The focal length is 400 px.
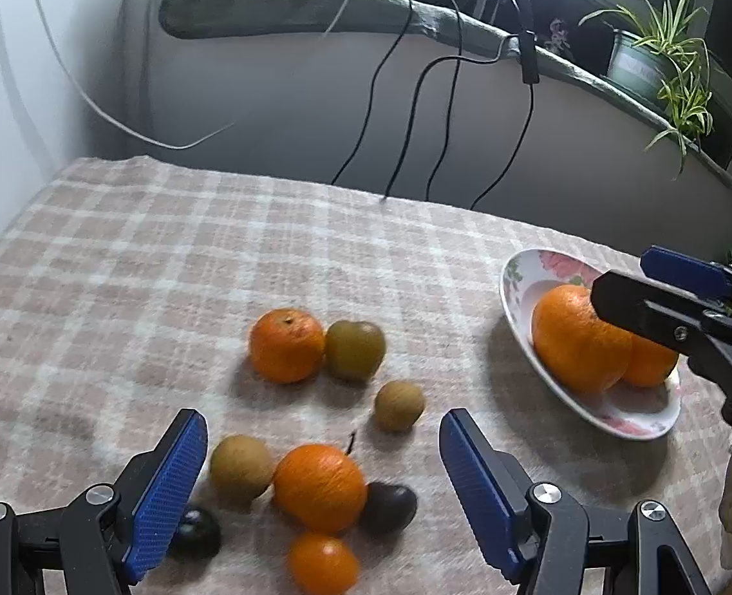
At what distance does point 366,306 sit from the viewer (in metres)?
0.255

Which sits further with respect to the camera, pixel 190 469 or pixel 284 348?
pixel 284 348

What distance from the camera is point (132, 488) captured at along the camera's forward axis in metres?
0.069

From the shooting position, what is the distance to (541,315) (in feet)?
0.745

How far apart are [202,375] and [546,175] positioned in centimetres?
52.9

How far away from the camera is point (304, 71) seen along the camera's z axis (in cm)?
40.4

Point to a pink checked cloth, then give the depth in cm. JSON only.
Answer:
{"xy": [178, 283], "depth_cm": 22.7}

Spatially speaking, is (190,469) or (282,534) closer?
(190,469)

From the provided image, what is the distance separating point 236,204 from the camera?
0.304 m

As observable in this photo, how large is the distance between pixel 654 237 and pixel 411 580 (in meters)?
0.745

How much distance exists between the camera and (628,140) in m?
0.476

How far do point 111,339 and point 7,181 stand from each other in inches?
7.55

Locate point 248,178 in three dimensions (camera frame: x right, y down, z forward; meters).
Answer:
(-0.104, -0.109, 0.337)

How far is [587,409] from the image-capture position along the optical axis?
209mm

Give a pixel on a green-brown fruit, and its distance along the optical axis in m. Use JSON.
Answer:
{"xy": [355, 350], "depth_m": 0.198}

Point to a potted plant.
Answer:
(654,57)

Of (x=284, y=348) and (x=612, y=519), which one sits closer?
(x=612, y=519)

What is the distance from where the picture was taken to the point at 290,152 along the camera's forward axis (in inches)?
18.59

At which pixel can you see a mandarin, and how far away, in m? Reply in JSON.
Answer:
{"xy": [287, 345], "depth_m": 0.183}

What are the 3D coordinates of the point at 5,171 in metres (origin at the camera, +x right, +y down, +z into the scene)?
(-0.282, -0.106, 0.204)

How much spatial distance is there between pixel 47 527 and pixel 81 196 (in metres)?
0.307
